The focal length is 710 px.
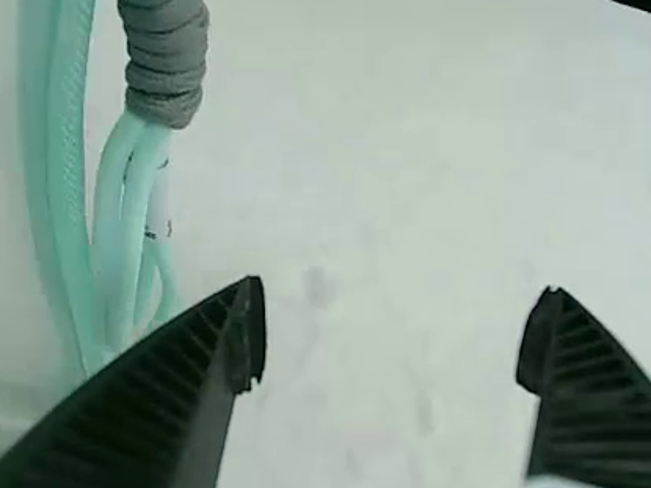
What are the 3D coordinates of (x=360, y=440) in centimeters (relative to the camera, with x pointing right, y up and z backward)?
(1.2, -6.8, -25.2)

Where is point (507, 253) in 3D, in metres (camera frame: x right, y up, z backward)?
(0.076, -0.004, -0.299)

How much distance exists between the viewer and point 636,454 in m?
0.088

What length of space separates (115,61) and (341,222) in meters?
0.136

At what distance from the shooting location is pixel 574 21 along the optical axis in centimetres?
38.1

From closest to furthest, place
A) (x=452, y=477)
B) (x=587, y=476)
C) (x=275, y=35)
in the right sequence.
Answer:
(x=587, y=476)
(x=452, y=477)
(x=275, y=35)

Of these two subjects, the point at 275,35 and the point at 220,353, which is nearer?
the point at 220,353

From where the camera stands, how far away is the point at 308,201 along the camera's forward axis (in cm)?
30.0

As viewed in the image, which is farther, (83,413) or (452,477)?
(452,477)

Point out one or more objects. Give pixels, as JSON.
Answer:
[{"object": "grey-wrapped mint zip cord", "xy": [162, 32]}]

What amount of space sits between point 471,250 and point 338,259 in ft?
0.187

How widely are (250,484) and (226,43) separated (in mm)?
208

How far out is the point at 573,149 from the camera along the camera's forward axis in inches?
13.13

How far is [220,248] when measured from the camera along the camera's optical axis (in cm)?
28.4

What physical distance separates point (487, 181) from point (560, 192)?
0.111ft

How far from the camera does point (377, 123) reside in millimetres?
328

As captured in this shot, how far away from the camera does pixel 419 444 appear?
25.4cm

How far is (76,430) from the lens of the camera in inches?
3.70
